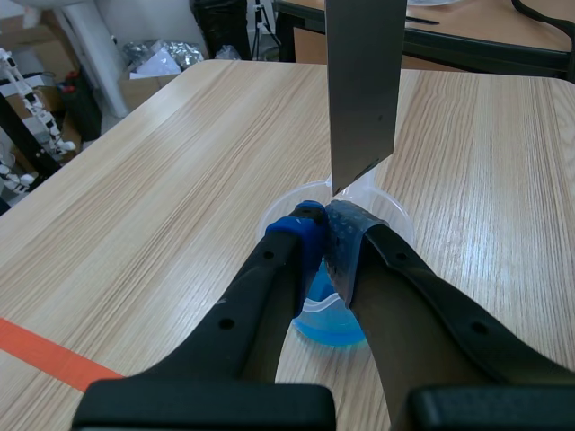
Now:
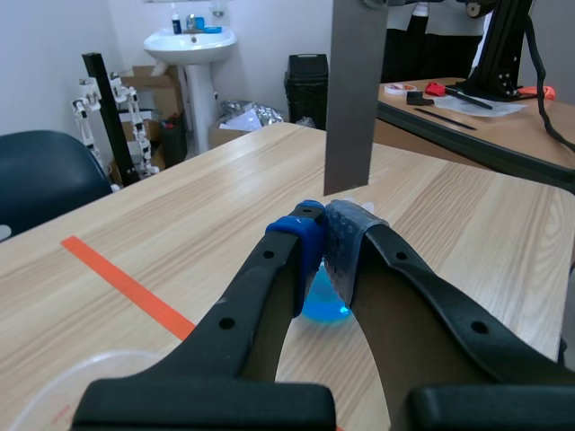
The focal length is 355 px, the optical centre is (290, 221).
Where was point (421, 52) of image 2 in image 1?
out of view
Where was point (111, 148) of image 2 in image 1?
[6, 133]
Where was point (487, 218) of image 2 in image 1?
[491, 136]
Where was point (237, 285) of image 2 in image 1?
on the gripper
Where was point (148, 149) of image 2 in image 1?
[53, 123]
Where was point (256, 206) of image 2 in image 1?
[207, 187]
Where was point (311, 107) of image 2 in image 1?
[228, 32]
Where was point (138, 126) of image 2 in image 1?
[29, 97]
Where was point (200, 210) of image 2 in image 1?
[133, 211]
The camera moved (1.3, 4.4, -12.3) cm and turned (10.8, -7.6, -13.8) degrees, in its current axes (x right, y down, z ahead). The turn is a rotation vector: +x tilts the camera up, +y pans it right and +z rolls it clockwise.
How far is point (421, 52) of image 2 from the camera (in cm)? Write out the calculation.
Same point in image 1: out of view, so can't triangulate
Estimated depth ≈ 117.5 cm
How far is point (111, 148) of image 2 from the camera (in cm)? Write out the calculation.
Same point in image 1: (6, 133)
Lens distortion: small
Without the rotation = (6, 133) rotated by (-10.8, 7.6, 13.8) degrees = (103, 154)
Shift in x = 103 − 111 = -8 px, too small to triangulate
Estimated depth ≈ 189.8 cm
